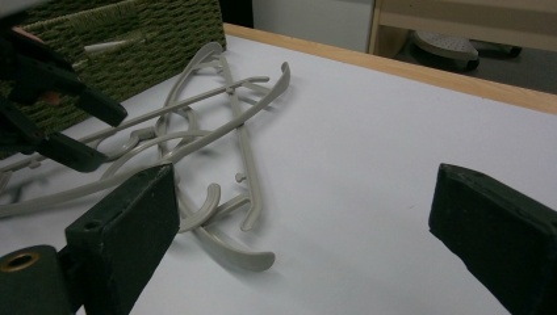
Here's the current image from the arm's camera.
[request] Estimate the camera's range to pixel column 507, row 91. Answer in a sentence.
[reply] Seen from the camera, pixel column 507, row 91 lies at a depth of 15.8 in.
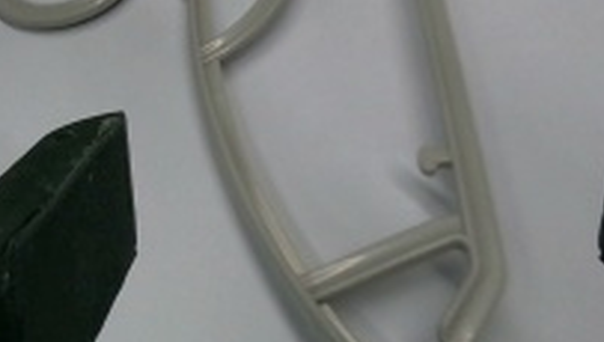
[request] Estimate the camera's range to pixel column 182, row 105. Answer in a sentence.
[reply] Seen from the camera, pixel column 182, row 105 lies at a depth of 9.3 in.
